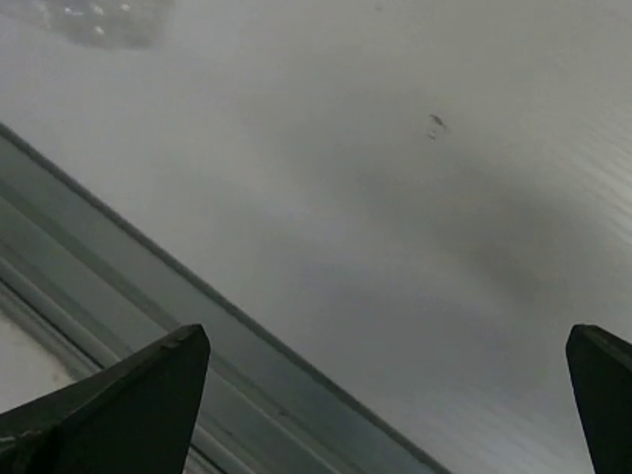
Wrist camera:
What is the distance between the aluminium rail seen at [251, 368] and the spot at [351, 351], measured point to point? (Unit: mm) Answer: 50 millimetres
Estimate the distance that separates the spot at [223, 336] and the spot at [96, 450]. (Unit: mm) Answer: 186 millimetres
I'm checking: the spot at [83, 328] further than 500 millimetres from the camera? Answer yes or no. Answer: no
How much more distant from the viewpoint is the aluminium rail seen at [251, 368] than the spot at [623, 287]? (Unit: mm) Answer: 69 millimetres
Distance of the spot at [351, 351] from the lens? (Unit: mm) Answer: 258 millimetres
